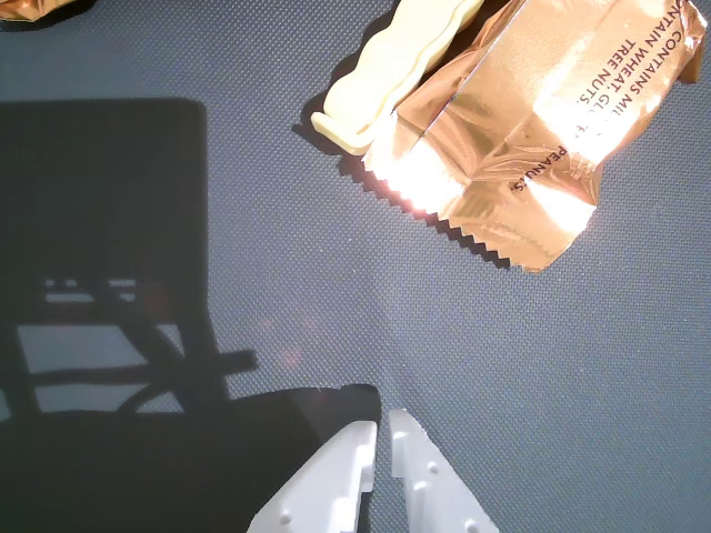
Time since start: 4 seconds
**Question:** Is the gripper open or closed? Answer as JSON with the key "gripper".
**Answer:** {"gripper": "closed"}

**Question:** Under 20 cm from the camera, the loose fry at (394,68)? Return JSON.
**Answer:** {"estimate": true}

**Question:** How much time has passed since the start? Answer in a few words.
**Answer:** 4 seconds

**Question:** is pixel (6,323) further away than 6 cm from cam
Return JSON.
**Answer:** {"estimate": true}

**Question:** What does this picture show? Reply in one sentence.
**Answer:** A close-up view of a grey-blue textured surface with a shiny gold wrapper and a wavy pale yellow object near the top, a pale gripper at the bottom, and dark shadows on the left.

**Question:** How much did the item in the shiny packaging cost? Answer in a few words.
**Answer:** Can't tell from the photo.

